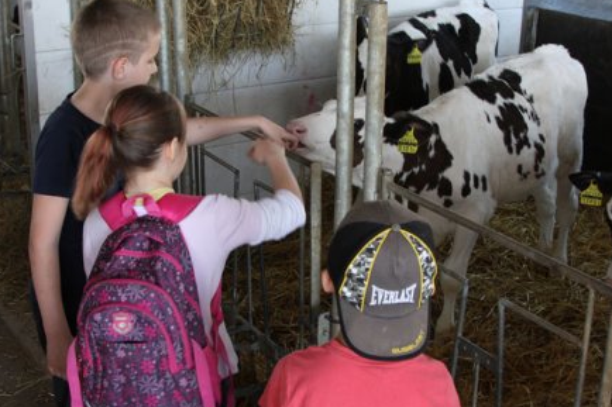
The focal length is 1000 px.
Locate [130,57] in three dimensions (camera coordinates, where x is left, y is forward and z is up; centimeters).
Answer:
(45, 258, 38)

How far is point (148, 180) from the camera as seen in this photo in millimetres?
2300

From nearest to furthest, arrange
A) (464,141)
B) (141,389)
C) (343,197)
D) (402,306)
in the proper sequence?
(402,306)
(141,389)
(343,197)
(464,141)

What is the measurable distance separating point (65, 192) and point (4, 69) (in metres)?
4.21

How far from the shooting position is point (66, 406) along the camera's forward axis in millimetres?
2660

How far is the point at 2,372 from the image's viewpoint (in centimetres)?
427

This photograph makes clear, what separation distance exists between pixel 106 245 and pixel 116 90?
511mm

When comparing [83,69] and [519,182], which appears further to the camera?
[519,182]

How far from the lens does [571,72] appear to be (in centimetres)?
551

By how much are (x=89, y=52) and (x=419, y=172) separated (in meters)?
2.24

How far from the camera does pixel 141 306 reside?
7.10 feet

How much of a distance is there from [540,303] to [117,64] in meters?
2.98

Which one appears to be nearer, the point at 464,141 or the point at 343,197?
the point at 343,197

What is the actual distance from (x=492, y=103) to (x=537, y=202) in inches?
27.9

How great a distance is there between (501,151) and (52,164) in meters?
2.89

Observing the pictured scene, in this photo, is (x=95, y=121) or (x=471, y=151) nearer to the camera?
(x=95, y=121)

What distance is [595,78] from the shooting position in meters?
6.70

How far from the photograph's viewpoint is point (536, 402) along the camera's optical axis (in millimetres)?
3914

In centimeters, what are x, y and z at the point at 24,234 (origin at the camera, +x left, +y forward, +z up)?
(154, 551, -17)

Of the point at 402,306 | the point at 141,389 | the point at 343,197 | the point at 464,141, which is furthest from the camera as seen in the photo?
the point at 464,141

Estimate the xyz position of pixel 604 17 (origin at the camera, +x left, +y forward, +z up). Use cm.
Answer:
(-202, 678, 126)

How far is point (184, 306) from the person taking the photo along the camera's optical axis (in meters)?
2.24

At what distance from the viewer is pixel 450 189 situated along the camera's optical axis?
4.61 meters
